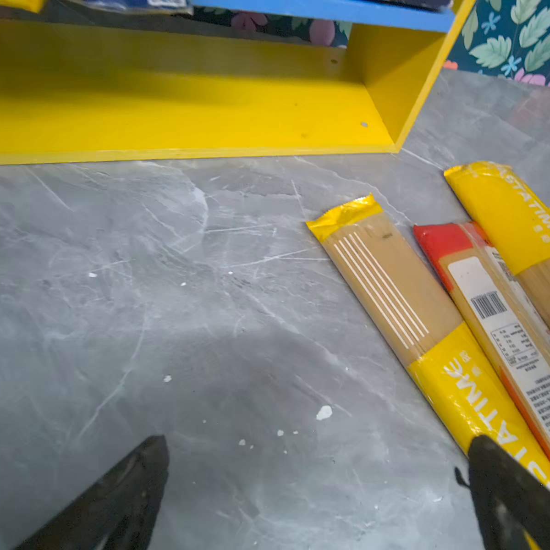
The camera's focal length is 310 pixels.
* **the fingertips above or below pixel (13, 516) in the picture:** Above.
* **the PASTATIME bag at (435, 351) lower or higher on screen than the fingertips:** Higher.
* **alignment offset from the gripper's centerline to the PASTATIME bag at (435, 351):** Right 9.7 cm, then down 7.6 cm.
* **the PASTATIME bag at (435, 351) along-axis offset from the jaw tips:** 13.9 cm.
